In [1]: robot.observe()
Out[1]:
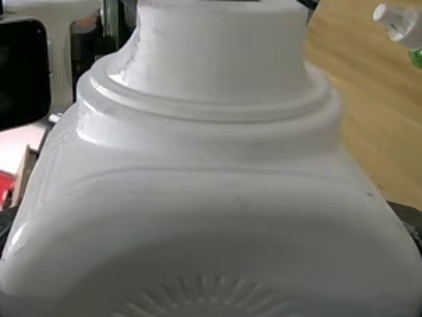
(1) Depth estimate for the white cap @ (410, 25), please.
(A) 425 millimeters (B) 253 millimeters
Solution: A
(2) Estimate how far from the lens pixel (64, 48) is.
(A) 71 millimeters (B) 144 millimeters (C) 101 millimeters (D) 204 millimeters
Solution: D
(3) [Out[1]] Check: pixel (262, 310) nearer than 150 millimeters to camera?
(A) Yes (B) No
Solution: A
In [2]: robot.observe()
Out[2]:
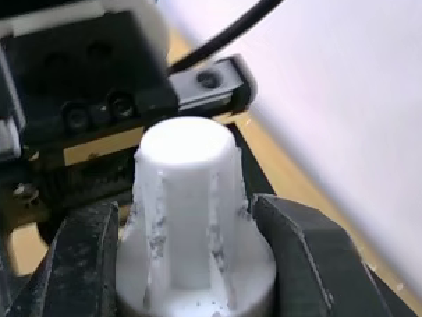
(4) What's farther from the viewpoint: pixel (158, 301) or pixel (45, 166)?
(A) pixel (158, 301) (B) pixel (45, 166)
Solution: B
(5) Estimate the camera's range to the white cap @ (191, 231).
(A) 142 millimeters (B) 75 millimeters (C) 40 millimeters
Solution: B
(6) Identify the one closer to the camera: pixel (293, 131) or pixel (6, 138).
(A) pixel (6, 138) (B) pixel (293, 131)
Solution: A
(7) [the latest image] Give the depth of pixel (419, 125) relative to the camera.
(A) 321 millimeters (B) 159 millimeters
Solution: A
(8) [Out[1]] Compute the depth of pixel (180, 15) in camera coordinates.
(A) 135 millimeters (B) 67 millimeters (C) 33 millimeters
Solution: B
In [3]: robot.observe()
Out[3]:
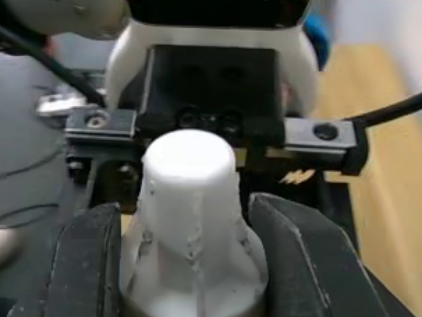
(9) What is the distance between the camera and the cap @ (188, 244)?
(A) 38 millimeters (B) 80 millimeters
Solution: B
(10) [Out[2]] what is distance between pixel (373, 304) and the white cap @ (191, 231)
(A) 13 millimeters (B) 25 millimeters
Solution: B
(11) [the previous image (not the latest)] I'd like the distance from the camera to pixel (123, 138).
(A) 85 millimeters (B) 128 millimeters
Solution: B
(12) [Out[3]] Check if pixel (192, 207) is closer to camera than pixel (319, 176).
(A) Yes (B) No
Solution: A
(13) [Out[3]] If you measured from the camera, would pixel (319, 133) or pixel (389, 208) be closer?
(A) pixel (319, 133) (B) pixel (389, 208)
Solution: A
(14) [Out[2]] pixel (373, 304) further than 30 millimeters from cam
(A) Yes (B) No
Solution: A
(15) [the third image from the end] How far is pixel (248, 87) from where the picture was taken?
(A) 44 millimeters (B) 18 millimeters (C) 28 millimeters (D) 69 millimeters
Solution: D
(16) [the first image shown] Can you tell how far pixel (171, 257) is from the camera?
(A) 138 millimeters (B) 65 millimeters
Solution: B
